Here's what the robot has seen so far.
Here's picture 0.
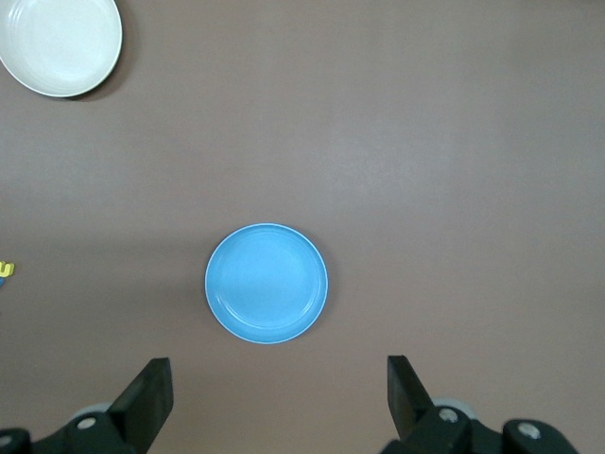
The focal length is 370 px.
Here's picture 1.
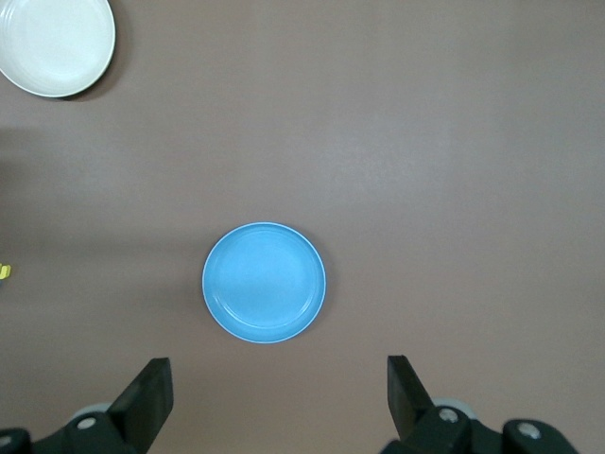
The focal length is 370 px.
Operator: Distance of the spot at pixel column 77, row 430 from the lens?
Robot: About 3.9 inches.
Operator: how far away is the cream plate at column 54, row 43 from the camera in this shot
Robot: Estimated at 22.4 inches.
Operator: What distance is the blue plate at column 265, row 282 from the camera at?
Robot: Around 23.7 inches.
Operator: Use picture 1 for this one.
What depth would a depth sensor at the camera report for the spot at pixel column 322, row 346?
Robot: I'd say 24.3 inches.
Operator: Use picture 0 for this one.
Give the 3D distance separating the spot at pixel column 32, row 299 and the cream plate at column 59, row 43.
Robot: It comes to 16.7 inches.
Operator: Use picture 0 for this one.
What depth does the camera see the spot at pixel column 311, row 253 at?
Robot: Roughly 23.4 inches from the viewpoint.
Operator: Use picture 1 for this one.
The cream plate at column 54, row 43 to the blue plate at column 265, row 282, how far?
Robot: Best guess: 19.8 inches.
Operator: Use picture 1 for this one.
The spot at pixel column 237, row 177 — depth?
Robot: It's 23.4 inches away.
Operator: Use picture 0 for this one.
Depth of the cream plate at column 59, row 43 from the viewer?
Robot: Estimated at 22.6 inches.
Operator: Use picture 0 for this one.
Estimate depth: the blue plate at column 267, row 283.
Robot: Approximately 23.9 inches.
